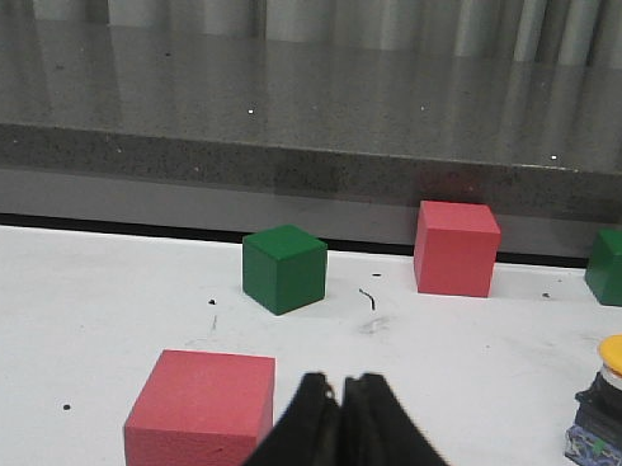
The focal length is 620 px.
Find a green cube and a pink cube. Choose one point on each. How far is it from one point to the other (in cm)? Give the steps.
Green cube: at (282, 257), depth ~ 45.6 cm
Pink cube: at (457, 234), depth ~ 49.7 cm
Offset across the image ~ 13.7 cm
Depth offset = 49.7 - 45.6 = 4.1 cm
Straight-line distance = sqrt(offset across the image**2 + depth offset**2) = sqrt(13.7**2 + 4.1**2) = 14.3 cm
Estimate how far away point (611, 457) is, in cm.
33.8
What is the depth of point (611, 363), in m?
0.32
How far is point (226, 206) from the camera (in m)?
0.57
